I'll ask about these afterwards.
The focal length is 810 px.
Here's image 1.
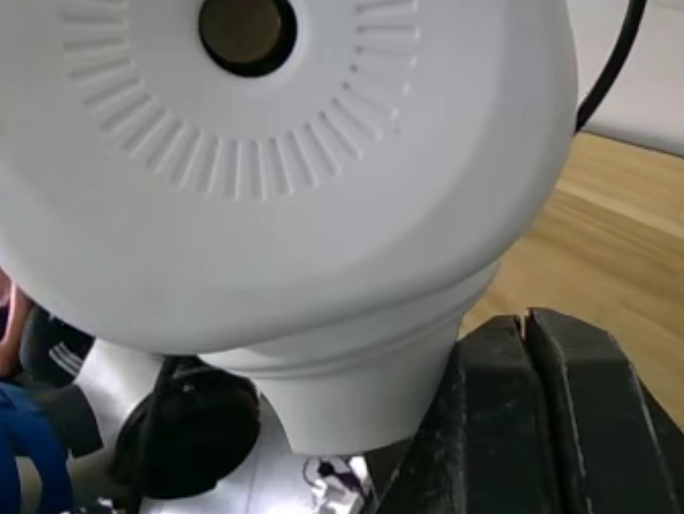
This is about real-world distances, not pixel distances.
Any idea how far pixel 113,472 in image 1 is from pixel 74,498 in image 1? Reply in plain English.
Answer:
About 1.9cm apart.
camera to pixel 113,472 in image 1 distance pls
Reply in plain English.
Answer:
I'd say 35.3cm.
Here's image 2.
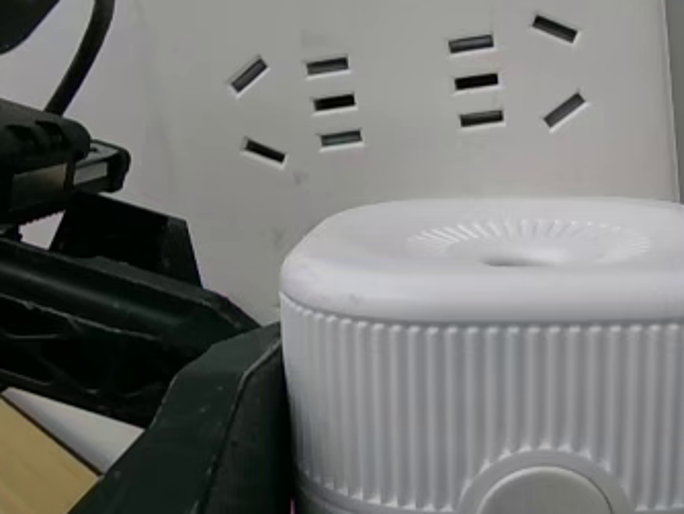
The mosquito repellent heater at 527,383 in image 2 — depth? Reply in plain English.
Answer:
It's 7.1cm away.
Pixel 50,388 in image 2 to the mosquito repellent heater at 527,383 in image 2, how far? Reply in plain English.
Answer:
I'd say 10.0cm.
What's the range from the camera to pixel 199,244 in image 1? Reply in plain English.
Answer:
Estimated at 6.8cm.
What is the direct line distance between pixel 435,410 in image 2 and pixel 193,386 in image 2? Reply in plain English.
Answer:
I get 2.4cm.
